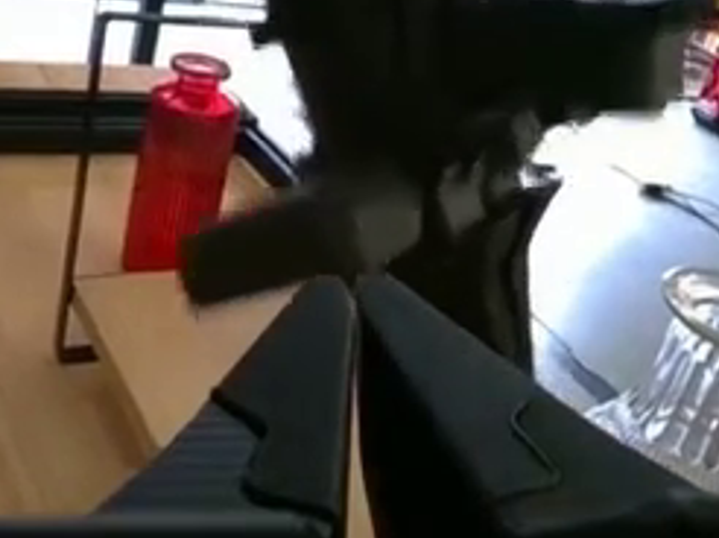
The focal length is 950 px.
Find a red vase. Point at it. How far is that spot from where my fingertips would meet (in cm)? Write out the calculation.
Where the fingertips would meet: at (357, 315), depth ≈ 10.9 cm
Red vase: at (182, 168), depth ≈ 53.9 cm
Forward = object depth - fingertip depth = 53.9 - 10.9 = 43.0 cm
Right of the fingertips ≈ -5.7 cm
Down from the fingertips ≈ -1.0 cm
Total distance = √(forward² + right² + down²) = √(43.0² + (-5.7)² + (-1.0)²) = 43.4 cm
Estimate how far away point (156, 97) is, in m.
0.535
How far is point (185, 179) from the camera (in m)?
0.541
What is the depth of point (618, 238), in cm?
294.0
